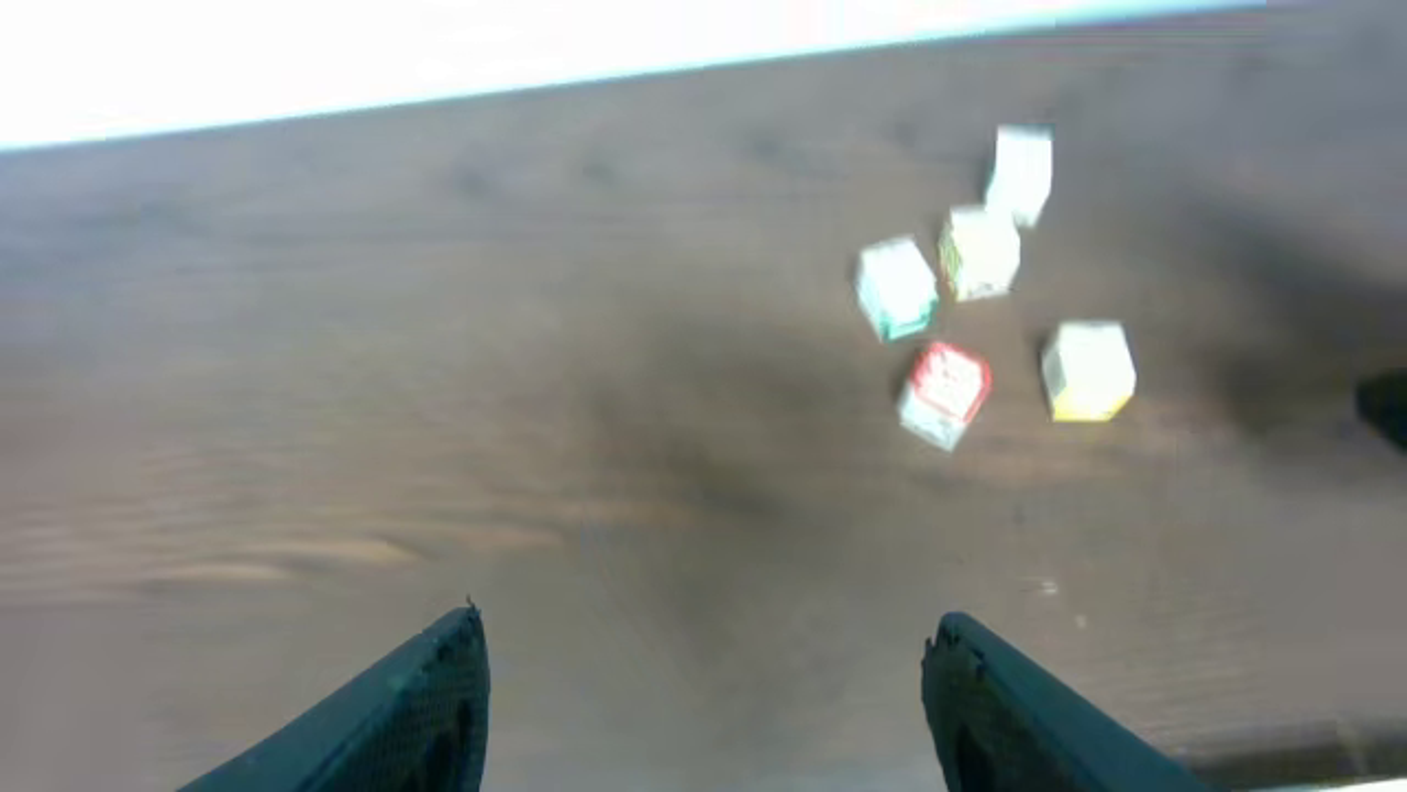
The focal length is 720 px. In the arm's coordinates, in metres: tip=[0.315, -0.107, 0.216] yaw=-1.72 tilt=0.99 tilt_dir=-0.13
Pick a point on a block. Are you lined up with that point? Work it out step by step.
Block: at (1087, 361)
Spot straight below the gripper: (720, 761)
Offset right in the image ≈ 0.178 m
Offset up in the image ≈ 0.172 m
Image right, in the arm's axes = (cos(yaw), sin(yaw)) = (cos(-1.72), sin(-1.72)) = (-0.149, -0.989)
Image up, in the arm's axes = (-sin(yaw), cos(yaw)) = (0.989, -0.149)
Move = offset right * image right + offset up * image up = 0.178 * (-0.149, -0.989) + 0.172 * (0.989, -0.149) = (0.144, -0.202) m
Goal = tip + move = (0.315, -0.107) + (0.144, -0.202) = (0.459, -0.309) m
Distance to move = sqrt(0.144^2 + (-0.202)^2) = 0.248 m
Lined up (within 0.02 m)? 0.248 >= 0.02, so no
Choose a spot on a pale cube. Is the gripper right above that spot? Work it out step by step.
Pale cube: at (979, 245)
Spot straight below the gripper: (720, 761)
Offset right in the image ≈ 0.138 m
Offset up in the image ≈ 0.244 m
Image right, in the arm's axes = (cos(yaw), sin(yaw)) = (cos(-1.72), sin(-1.72)) = (-0.149, -0.989)
Image up, in the arm's axes = (-sin(yaw), cos(yaw)) = (0.989, -0.149)
Move = offset right * image right + offset up * image up = 0.138 * (-0.149, -0.989) + 0.244 * (0.989, -0.149) = (0.221, -0.173) m
Goal = tip + move = (0.315, -0.107) + (0.221, -0.173) = (0.536, -0.280) m
Distance to move = sqrt(0.221^2 + (-0.173)^2) = 0.281 m
Lined up (within 0.02 m)? 0.281 >= 0.02, so no
